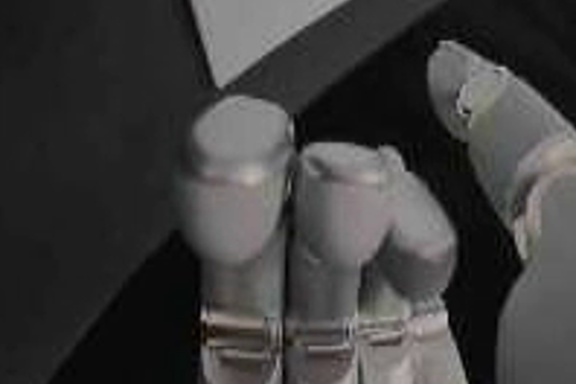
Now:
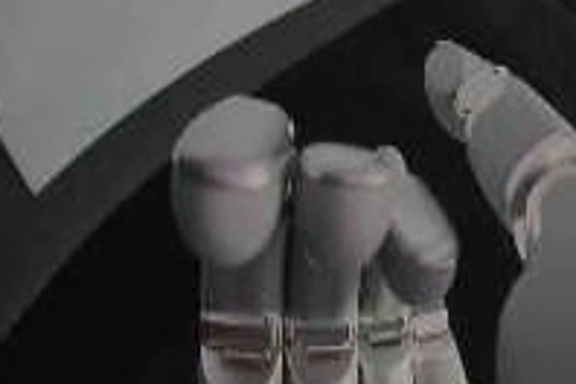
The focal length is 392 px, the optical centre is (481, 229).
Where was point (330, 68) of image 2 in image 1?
[445, 27]
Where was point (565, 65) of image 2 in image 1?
out of view
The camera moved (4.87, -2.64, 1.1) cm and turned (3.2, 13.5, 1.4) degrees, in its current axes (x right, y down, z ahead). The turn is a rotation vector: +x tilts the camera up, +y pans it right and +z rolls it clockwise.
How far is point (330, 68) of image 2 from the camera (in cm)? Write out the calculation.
Match in image 1: (445, 27)
Lens distortion: too large to triangulate
Depth by eye ≈ 78.7 cm
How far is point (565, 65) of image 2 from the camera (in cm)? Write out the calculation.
Match in image 1: out of view, so can't triangulate
Depth by eye ≈ 123.1 cm
